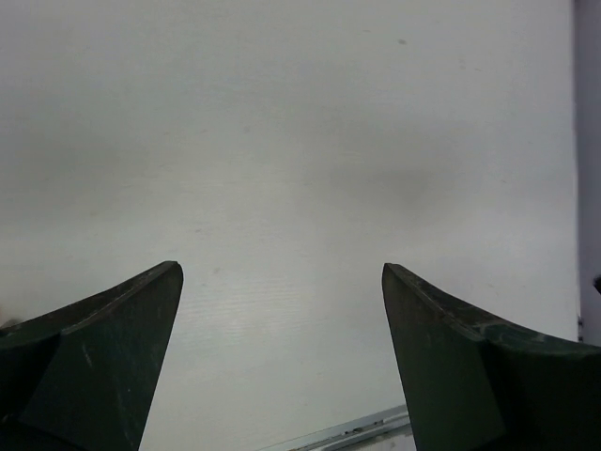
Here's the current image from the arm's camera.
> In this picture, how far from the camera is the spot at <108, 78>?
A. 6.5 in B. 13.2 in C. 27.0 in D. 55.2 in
B
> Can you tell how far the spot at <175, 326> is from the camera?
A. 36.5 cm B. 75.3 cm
A
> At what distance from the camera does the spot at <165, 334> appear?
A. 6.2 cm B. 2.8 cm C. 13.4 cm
C
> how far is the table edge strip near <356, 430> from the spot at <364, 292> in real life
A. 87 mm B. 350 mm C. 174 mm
C
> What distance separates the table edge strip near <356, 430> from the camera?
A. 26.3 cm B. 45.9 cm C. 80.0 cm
B
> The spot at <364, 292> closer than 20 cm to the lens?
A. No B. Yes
A
